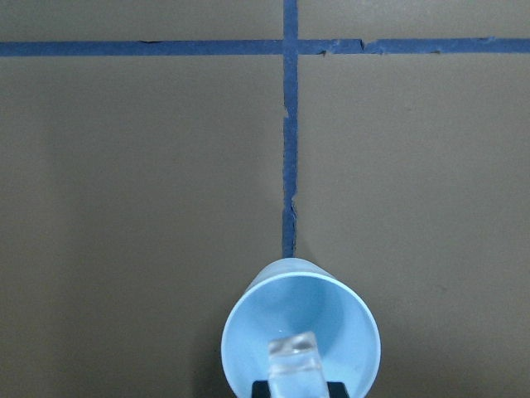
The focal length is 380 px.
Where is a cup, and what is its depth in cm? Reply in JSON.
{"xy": [293, 298], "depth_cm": 26.3}
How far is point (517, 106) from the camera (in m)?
0.257
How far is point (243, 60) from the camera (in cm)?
25.9
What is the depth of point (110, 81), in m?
0.262
